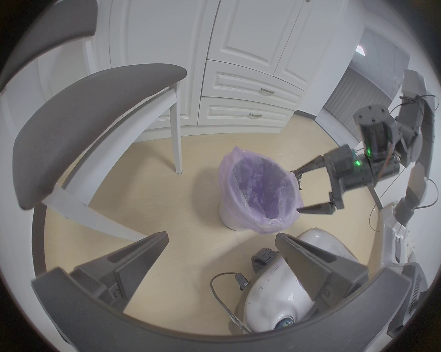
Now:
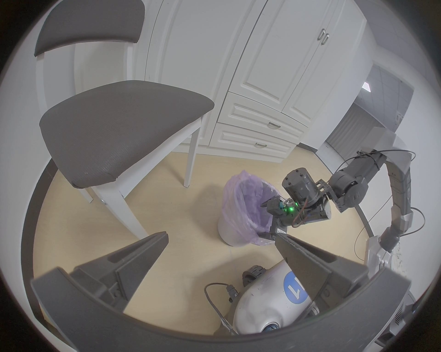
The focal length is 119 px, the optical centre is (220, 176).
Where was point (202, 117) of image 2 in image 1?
[176, 90]
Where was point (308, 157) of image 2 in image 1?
[308, 124]
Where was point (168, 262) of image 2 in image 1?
[172, 257]
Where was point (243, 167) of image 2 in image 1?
[239, 142]
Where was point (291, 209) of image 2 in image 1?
moved
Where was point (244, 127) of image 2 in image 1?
[233, 97]
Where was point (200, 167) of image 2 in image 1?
[192, 149]
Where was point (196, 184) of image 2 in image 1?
[190, 168]
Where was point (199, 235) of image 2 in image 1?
[200, 223]
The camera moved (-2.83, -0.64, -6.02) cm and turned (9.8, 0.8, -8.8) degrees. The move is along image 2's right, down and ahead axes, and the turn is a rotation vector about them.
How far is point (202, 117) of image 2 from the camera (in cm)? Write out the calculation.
In image 1: (176, 90)
Lens distortion: too large to triangulate
Depth by eye ≈ 35.7 cm
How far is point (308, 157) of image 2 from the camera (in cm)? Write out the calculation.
In image 1: (308, 124)
Lens distortion: too large to triangulate
Depth by eye ≈ 171.3 cm
